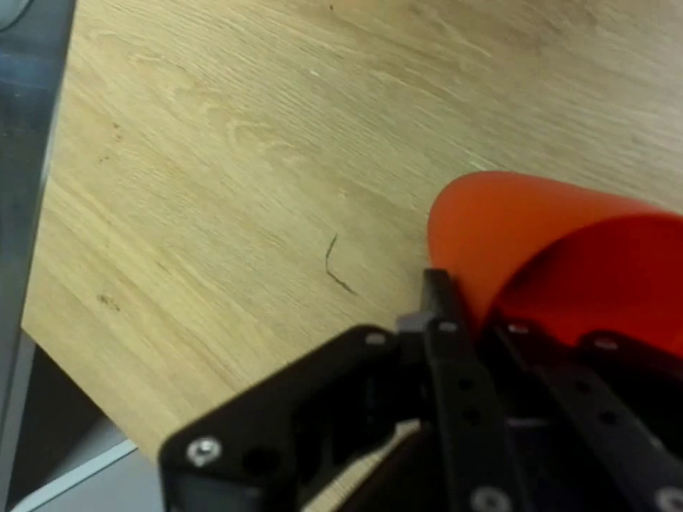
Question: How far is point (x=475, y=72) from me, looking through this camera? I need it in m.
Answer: ~0.266 m

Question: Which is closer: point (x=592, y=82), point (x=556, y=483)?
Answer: point (x=556, y=483)

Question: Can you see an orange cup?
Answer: yes

